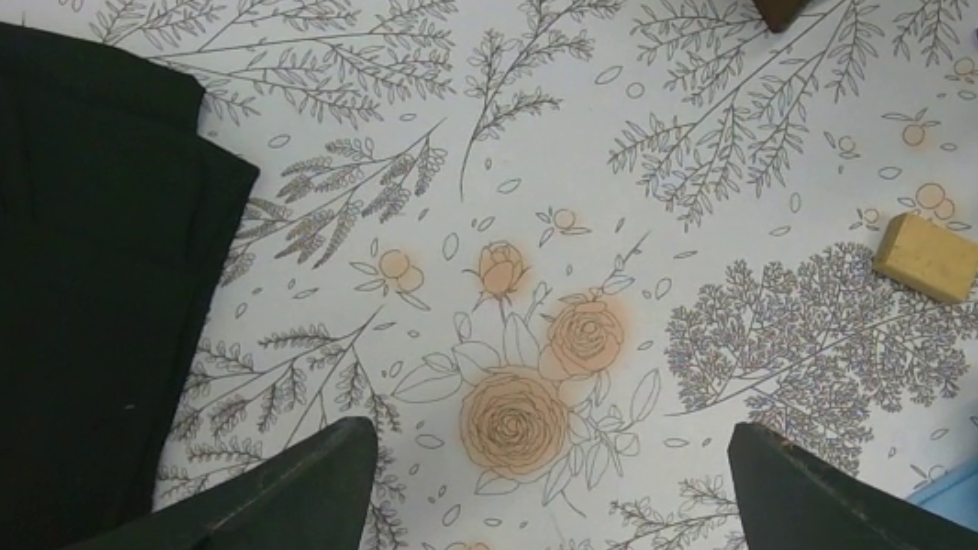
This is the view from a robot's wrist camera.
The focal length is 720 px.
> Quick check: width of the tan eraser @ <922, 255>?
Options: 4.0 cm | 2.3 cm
2.3 cm
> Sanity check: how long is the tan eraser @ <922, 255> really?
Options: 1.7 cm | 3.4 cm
3.4 cm
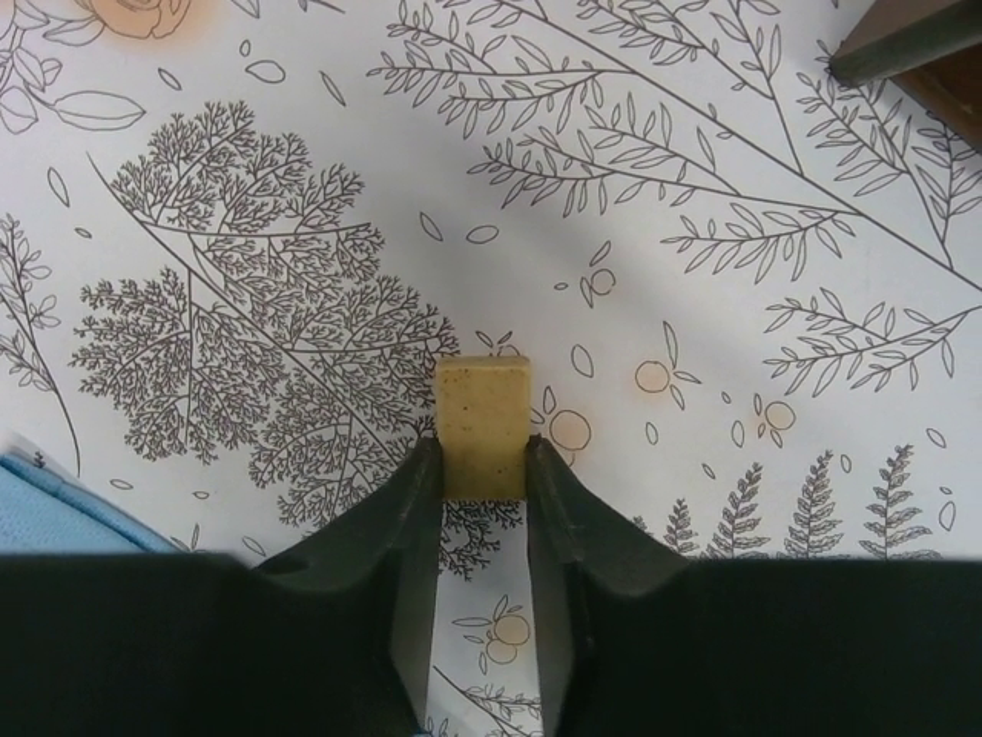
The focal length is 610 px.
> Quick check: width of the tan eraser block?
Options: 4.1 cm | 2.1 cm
2.1 cm
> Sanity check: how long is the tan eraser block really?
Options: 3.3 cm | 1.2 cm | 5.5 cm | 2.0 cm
3.3 cm
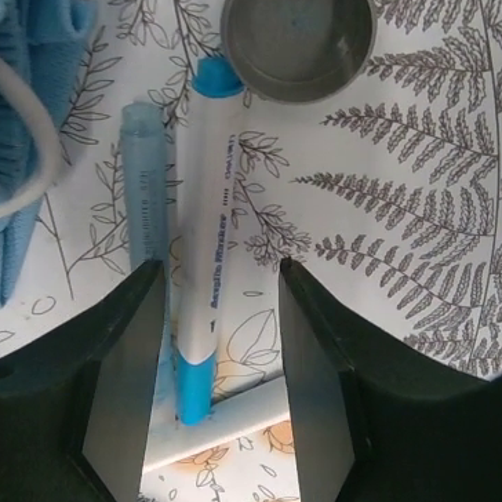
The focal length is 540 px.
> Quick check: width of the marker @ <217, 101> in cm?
1.2 cm.
